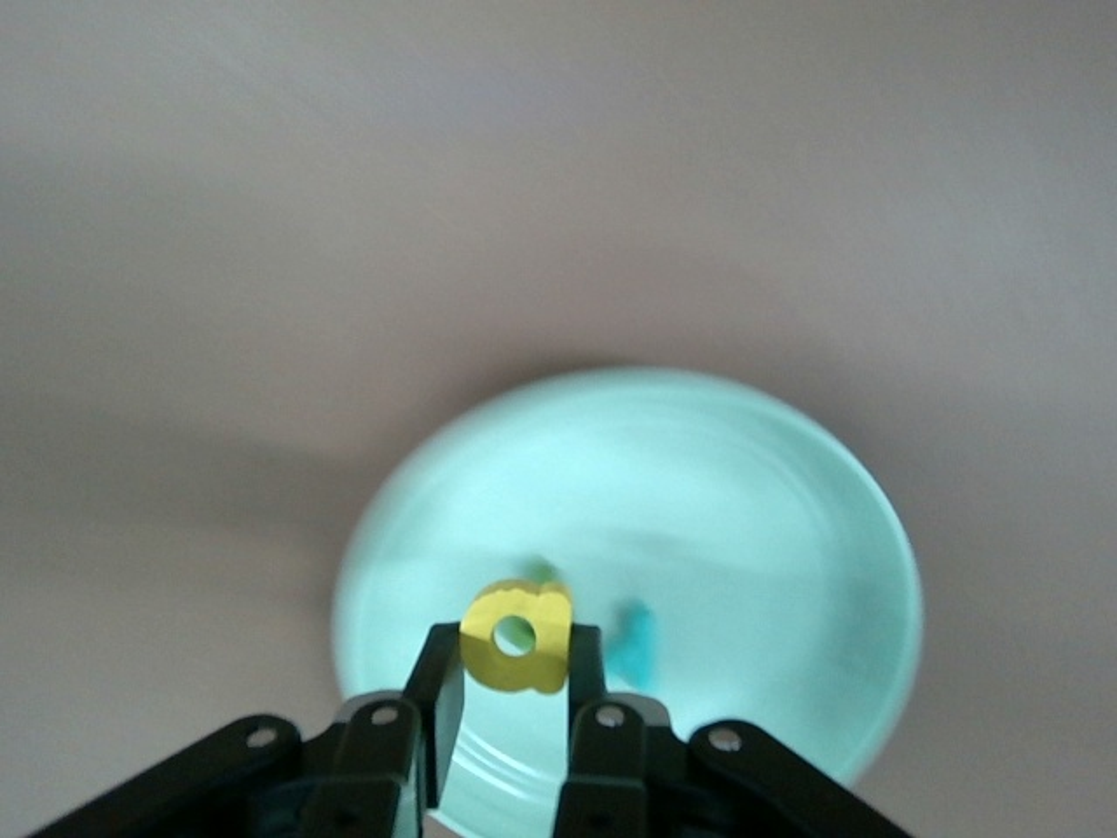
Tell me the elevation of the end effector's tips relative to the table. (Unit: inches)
The drop is 3.4in.
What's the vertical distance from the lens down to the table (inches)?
It's 8.9in up.
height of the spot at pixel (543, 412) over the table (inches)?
Its height is 0.8in.
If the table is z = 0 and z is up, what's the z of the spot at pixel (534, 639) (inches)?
It's 3.6in up.
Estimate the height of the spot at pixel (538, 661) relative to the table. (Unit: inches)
It's 3.8in up.
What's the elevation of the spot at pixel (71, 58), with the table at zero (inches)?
It's 0.0in up.
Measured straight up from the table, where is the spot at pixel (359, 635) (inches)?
Its height is 1.0in.
